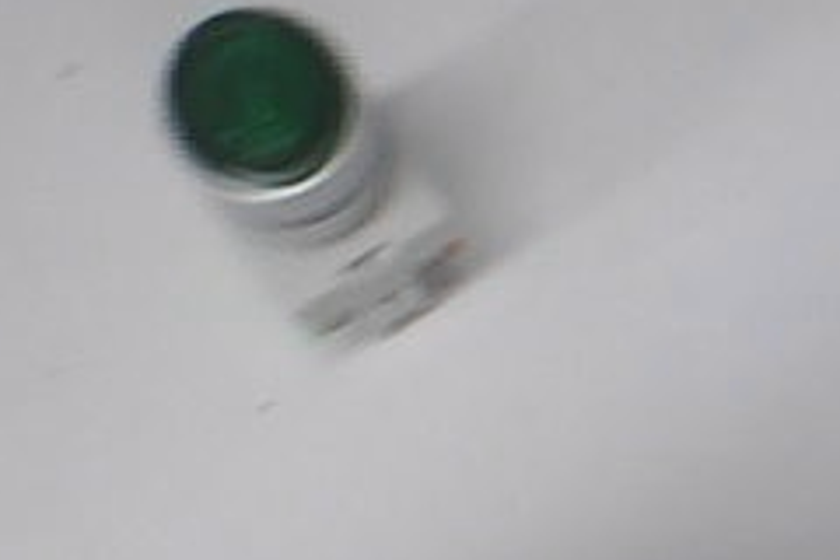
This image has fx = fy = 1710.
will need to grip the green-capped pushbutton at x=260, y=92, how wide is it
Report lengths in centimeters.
around 2.5 cm

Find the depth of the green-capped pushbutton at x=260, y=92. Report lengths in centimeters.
around 22.8 cm

